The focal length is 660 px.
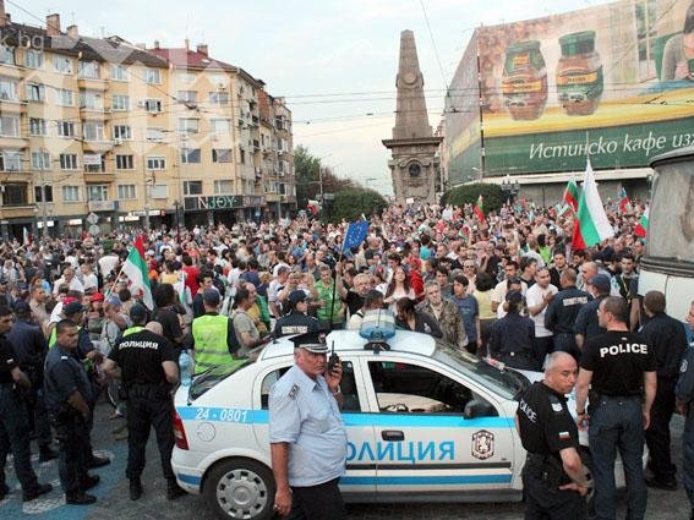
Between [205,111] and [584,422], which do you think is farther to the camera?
[205,111]

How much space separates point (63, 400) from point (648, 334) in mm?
5361

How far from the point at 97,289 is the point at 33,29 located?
47362 millimetres

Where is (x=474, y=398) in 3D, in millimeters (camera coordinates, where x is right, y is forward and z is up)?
(1042, 5337, -1131)

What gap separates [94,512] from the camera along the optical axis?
238 inches

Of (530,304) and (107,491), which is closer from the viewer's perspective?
(107,491)

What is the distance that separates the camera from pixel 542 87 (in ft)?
188

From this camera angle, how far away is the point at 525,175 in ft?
194

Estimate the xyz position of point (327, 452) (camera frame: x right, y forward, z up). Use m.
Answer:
(-0.12, 4.00, -1.17)

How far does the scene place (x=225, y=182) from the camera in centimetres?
6447

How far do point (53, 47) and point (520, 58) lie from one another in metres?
38.5

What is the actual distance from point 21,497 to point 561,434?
5.32m

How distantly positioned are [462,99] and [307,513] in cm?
7143

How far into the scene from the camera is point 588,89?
184 feet

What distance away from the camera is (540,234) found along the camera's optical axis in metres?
15.4

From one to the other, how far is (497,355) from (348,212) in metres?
36.1

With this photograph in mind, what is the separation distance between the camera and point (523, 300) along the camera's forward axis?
8061 mm

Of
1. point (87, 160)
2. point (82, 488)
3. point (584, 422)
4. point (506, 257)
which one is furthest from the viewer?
point (87, 160)

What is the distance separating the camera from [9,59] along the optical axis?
47.3m

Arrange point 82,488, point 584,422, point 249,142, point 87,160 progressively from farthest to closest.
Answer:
point 249,142 → point 87,160 → point 82,488 → point 584,422

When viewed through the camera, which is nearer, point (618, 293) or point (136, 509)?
point (136, 509)

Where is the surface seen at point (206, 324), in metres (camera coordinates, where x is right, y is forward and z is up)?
(-1.51, 7.08, -0.70)

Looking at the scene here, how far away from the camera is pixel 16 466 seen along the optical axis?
6.28 metres
